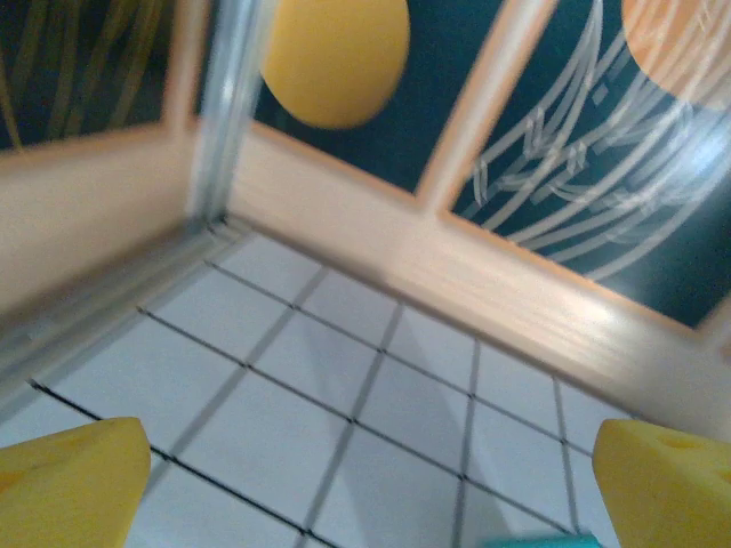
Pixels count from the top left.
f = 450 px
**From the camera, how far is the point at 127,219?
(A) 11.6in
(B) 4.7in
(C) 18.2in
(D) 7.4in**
C

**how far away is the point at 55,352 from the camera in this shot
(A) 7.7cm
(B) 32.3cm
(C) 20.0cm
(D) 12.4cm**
B

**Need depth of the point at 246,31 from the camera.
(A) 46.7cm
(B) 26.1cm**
A

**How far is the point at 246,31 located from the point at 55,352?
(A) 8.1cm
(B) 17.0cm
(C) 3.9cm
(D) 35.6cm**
D

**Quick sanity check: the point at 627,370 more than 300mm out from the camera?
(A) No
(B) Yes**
B

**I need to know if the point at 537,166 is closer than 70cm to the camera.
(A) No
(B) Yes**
B

